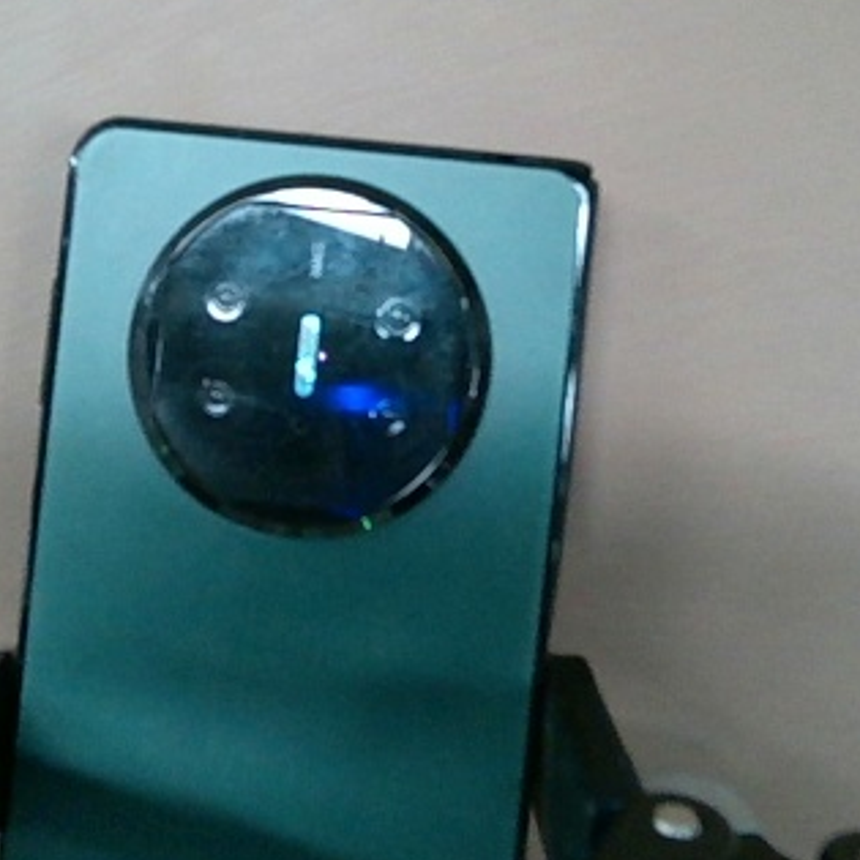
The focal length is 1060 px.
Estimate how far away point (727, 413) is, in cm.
15.6
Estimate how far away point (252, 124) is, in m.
0.157
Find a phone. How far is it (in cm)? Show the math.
Position in the image: (318, 337)
Endpoints: (35, 538), (551, 588)
Size in the image = sqrt((551 - 35)^2 + (588 - 538)^2) = 518 px
Real size ≈ 6.8 cm
Depth = focal length * real size / size in the image = 1060 * 6.8 / 518 = 13.9 cm
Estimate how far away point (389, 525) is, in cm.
13.6
